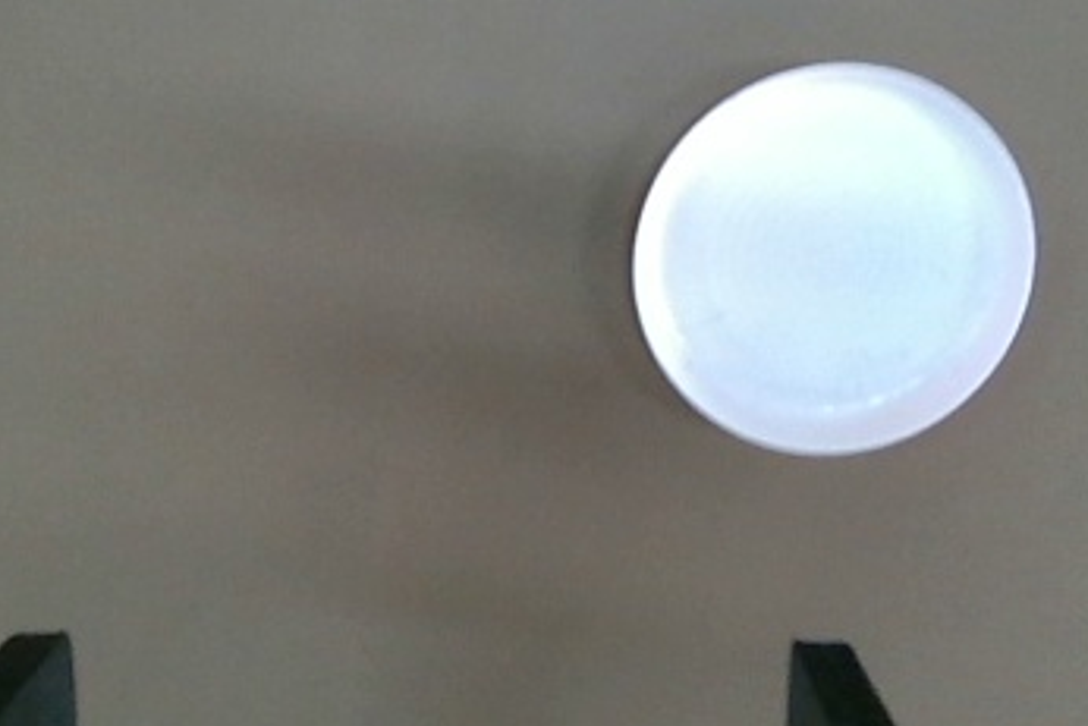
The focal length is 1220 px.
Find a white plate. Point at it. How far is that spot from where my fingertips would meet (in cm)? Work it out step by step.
Where the fingertips would meet: at (443, 670), depth ≈ 16.4 cm
White plate: at (834, 262), depth ≈ 57.6 cm
Forward = object depth - fingertip depth = 57.6 - 16.4 = 41.2 cm
Right of the fingertips ≈ 15.8 cm
Down from the fingertips ≈ -4.3 cm
Distance = √(forward² + right² + down²) = √(41.2² + 15.8² + (-4.3)²) = 44.3 cm
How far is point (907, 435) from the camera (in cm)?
58.2
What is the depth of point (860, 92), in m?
0.555
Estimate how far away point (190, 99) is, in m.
0.577
